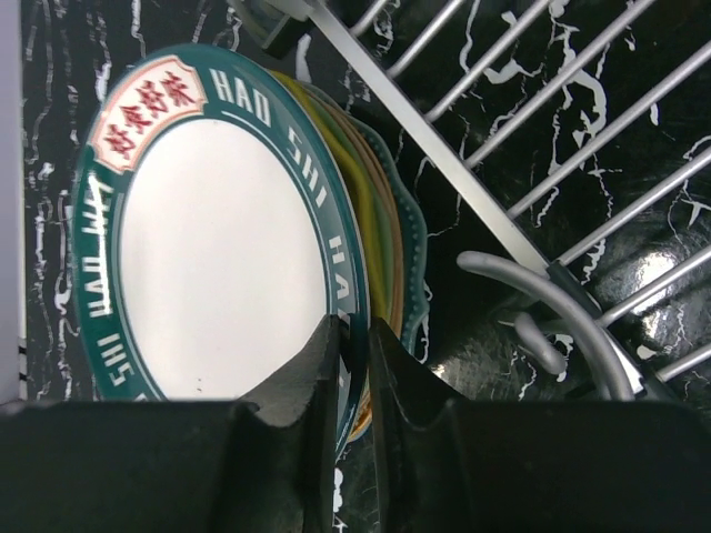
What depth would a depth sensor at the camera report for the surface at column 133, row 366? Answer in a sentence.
The picture puts the surface at column 133, row 366 at a depth of 240 mm.
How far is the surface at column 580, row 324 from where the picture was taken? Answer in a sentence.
Looking through the camera, the surface at column 580, row 324 is about 83 mm away.
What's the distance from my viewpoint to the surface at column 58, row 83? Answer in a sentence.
The range from the camera to the surface at column 58, row 83 is 340 mm.
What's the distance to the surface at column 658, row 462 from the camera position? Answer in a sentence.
The surface at column 658, row 462 is at a depth of 31 mm.
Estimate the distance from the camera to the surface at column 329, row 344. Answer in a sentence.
The surface at column 329, row 344 sits 114 mm from the camera.
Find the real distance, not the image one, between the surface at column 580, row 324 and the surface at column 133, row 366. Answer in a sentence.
The real-world distance between the surface at column 580, row 324 and the surface at column 133, row 366 is approximately 234 mm.
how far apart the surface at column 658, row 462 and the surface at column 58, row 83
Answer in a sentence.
The distance of the surface at column 658, row 462 from the surface at column 58, row 83 is about 435 mm.
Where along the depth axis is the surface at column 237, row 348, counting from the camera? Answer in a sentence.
Measured from the camera, the surface at column 237, row 348 is 199 mm away.
